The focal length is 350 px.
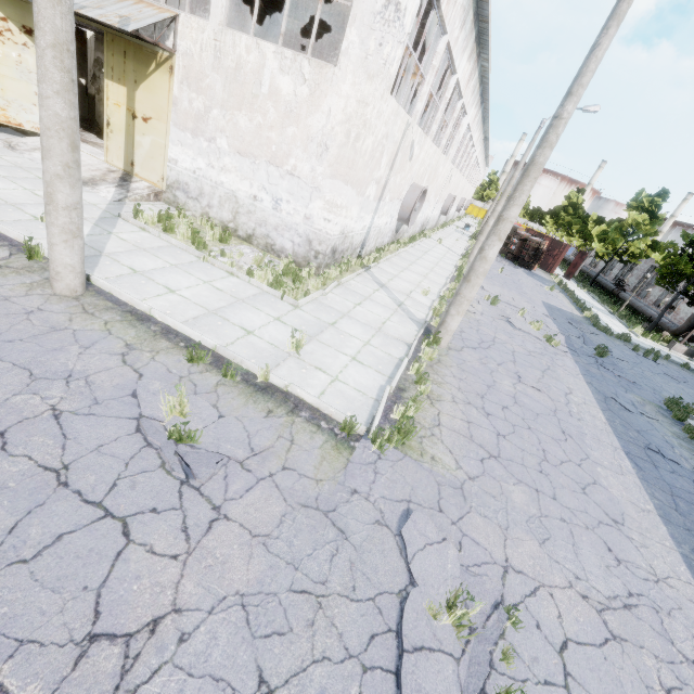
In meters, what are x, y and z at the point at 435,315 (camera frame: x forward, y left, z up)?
(11.96, -3.05, 1.10)

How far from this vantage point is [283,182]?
34.8ft

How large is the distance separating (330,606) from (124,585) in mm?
1885

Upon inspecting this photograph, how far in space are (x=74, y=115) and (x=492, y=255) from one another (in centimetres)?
841

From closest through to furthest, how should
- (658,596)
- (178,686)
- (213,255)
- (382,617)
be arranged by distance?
1. (178,686)
2. (382,617)
3. (658,596)
4. (213,255)

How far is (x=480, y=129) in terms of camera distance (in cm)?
3225

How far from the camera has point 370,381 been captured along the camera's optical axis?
7.12 meters

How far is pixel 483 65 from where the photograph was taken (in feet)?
62.2

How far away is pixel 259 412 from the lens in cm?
532

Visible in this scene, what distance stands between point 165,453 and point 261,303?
4.88 meters

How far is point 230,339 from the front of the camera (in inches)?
263

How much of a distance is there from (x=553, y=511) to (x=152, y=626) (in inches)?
226

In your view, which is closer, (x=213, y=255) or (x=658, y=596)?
(x=658, y=596)

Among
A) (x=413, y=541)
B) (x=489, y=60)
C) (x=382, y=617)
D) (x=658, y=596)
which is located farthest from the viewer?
(x=489, y=60)

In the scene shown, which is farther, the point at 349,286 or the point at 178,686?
the point at 349,286

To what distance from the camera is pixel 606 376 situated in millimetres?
12781

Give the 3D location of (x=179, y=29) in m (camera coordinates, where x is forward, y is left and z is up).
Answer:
(10.09, 4.87, 9.23)

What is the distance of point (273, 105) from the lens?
32.5 feet

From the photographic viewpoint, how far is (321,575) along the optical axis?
3.64 m

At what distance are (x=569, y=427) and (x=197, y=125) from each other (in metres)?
13.7

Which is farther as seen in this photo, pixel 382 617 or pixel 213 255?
pixel 213 255

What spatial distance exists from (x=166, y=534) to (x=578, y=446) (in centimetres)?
820

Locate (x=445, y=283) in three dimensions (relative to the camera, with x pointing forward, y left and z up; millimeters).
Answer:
(16562, -4684, 3028)
